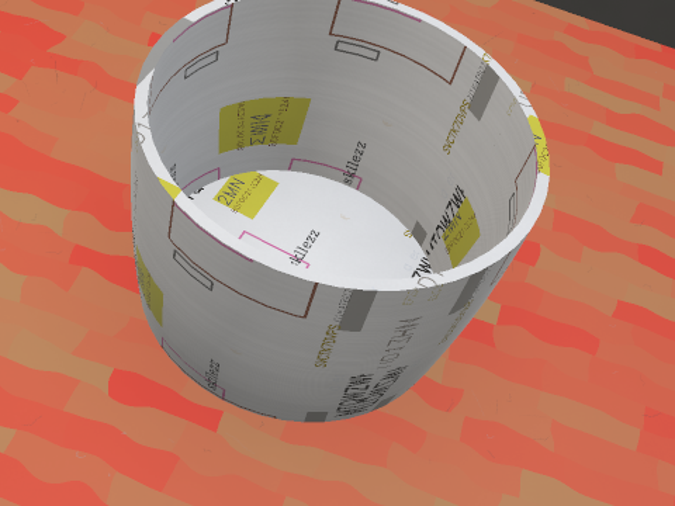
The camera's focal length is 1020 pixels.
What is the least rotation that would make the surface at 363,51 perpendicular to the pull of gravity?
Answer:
88 degrees
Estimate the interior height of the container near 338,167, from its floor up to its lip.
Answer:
3 inches
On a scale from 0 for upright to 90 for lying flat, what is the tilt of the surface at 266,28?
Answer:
2 degrees
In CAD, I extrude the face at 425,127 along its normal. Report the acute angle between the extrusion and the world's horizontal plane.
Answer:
4 degrees
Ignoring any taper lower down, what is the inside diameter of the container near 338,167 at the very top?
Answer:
4 inches
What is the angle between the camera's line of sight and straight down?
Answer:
40 degrees
